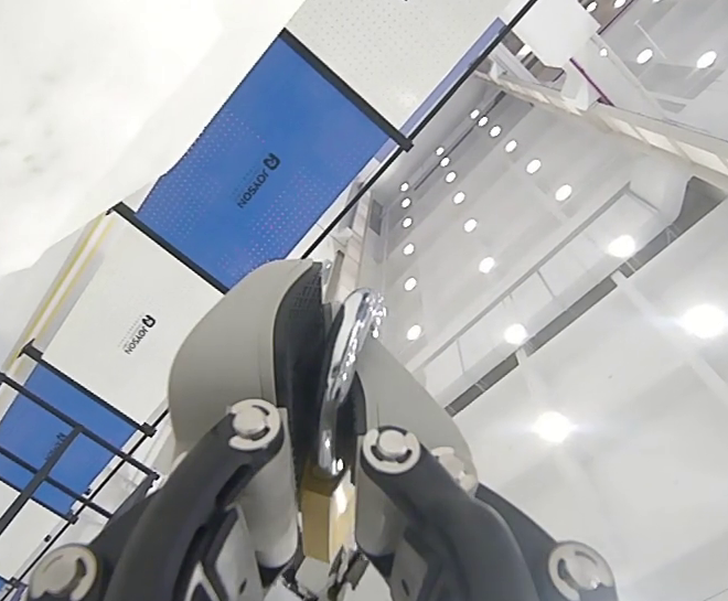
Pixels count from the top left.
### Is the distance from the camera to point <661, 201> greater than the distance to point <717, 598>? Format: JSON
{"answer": true}

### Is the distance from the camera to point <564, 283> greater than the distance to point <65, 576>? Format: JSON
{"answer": true}

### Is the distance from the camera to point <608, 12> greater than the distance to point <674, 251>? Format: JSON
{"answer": true}

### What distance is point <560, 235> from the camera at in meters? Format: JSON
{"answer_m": 6.42}

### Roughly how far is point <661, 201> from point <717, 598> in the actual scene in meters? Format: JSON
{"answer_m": 3.85}

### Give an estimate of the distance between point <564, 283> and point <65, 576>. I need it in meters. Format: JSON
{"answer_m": 6.56}

